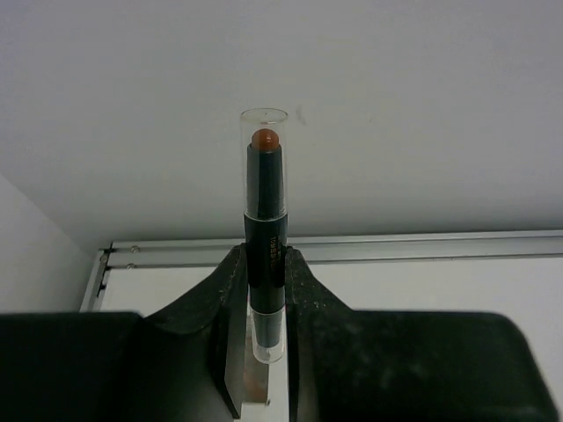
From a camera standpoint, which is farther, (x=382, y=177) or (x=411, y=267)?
(x=411, y=267)

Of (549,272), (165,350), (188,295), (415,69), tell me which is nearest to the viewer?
(165,350)

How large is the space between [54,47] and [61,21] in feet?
0.089

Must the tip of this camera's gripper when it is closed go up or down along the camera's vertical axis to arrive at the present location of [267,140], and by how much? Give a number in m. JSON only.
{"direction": "up", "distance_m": 0.041}

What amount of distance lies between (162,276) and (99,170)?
0.542ft

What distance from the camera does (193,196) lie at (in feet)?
1.544

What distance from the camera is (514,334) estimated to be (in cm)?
3.6

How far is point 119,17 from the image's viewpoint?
280mm

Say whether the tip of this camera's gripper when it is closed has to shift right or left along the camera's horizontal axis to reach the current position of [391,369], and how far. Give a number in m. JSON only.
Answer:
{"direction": "right", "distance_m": 0.016}

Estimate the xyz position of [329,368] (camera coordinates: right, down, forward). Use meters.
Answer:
(0.004, 0.014, 0.031)

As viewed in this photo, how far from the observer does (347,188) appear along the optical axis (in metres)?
0.461

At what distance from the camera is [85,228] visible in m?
0.528

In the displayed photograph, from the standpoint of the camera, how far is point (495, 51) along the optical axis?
30.9 centimetres

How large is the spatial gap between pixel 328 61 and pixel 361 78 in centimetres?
3.9

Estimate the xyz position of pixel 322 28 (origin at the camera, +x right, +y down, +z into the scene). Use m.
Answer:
(0.032, -0.156, 0.291)

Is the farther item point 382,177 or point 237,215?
point 237,215

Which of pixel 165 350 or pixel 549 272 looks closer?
pixel 165 350

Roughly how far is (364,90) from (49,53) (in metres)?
0.292

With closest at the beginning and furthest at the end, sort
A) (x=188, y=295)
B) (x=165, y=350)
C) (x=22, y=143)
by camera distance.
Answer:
(x=165, y=350)
(x=188, y=295)
(x=22, y=143)

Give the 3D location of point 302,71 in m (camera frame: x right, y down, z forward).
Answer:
(0.016, -0.132, 0.324)

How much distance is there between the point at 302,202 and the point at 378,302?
17.1cm

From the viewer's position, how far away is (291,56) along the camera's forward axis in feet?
1.022

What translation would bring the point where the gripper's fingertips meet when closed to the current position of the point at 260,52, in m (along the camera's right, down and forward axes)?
(-0.015, -0.161, 0.159)

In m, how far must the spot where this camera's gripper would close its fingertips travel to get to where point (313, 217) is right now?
0.366

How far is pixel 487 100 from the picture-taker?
351 mm

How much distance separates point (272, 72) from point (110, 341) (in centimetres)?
32.5

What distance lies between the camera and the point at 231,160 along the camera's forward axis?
417 mm
